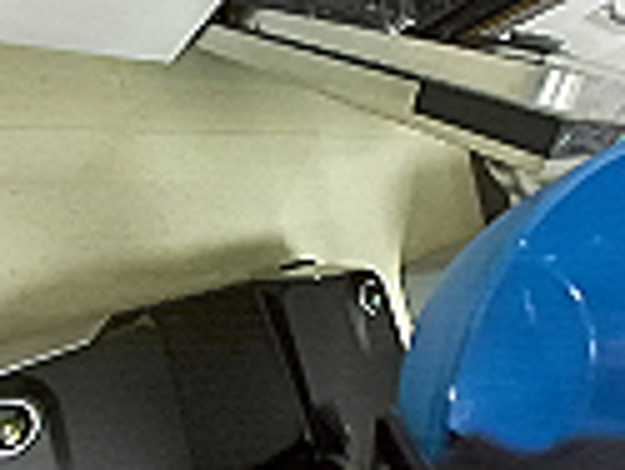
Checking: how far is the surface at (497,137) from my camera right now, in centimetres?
38.3 cm.
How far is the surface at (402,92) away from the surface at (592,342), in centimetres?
32.1 cm.
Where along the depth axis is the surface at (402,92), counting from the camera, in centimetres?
45.3 cm.
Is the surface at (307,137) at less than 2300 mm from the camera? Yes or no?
Yes.
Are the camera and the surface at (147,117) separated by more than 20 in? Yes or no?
Yes.
